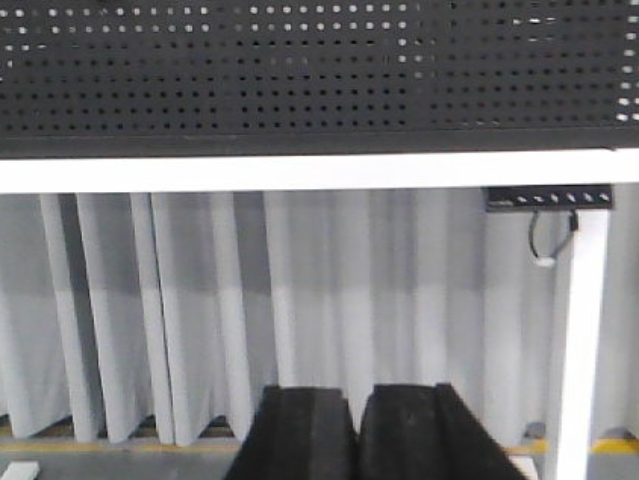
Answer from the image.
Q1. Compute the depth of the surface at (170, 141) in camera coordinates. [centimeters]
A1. 77.6 cm

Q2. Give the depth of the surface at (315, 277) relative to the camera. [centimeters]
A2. 159.6 cm

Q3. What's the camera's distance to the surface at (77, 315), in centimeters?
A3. 162.4 cm

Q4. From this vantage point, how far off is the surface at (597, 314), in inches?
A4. 42.3 in

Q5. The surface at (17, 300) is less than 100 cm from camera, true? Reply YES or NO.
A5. NO

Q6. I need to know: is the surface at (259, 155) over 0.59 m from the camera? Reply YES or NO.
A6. YES

